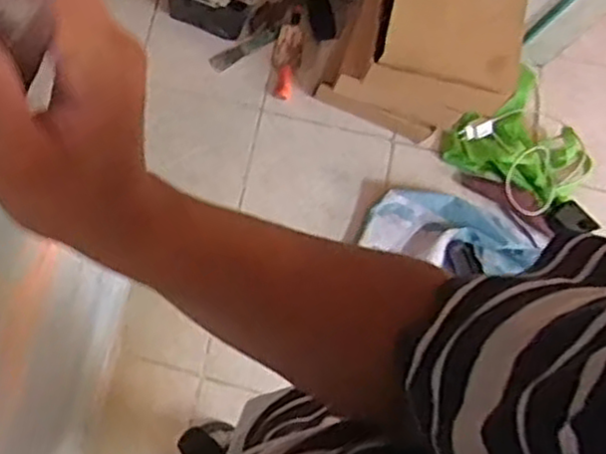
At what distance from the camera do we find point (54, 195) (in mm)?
284

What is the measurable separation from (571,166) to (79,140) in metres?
1.629

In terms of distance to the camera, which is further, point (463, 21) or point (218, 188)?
point (218, 188)

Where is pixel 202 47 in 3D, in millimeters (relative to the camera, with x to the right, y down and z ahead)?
(-240, -433, 1666)

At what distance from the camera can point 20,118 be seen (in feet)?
0.840

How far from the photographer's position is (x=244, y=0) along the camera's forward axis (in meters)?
1.562

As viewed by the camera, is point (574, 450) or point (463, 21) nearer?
point (574, 450)

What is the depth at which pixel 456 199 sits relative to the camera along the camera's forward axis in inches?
65.24

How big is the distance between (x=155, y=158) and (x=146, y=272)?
57.24 inches

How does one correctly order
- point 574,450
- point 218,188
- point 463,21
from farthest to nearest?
point 218,188 > point 463,21 > point 574,450

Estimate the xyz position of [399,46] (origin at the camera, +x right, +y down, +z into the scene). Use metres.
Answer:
(0.177, -0.355, 1.423)

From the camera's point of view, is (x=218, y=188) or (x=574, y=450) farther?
(x=218, y=188)

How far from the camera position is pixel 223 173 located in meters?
1.731

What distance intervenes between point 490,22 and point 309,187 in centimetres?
52.9

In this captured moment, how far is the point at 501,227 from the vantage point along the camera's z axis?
1.716 metres

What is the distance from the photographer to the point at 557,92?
1.855 meters

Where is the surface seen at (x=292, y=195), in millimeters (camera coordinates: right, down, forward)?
(-34, -81, 1726)

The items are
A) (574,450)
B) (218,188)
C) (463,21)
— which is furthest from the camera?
(218,188)

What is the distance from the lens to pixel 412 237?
1.677 m

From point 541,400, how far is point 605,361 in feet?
0.092

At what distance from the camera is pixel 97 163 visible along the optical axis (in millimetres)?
281

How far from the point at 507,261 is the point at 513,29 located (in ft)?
1.653

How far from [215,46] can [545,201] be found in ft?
2.673
